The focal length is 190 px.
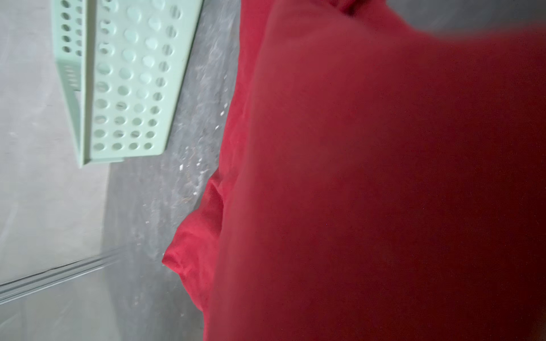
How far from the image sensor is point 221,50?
0.162 meters

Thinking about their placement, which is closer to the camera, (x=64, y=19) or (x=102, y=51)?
(x=102, y=51)

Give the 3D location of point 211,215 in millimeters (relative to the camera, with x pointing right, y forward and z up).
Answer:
(-46, 173, -38)

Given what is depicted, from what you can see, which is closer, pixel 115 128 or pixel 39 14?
pixel 115 128

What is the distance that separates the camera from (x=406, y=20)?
0.277 feet

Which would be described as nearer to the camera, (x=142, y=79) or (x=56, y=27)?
(x=142, y=79)

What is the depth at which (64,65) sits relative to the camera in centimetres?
30.2

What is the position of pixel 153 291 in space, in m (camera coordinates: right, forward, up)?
(-0.184, 0.322, -0.192)

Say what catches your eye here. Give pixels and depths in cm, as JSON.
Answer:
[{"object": "mint-green basket", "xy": [126, 88], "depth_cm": 17.6}]

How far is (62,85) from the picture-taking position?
0.268 metres

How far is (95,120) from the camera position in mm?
175

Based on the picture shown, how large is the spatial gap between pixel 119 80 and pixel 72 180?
1.356 feet

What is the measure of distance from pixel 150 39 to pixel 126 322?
0.598 metres

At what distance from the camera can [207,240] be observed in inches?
6.76

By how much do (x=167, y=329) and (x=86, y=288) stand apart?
1.836 feet

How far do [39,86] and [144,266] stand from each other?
326mm

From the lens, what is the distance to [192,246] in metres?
0.182

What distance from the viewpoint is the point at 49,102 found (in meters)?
0.327
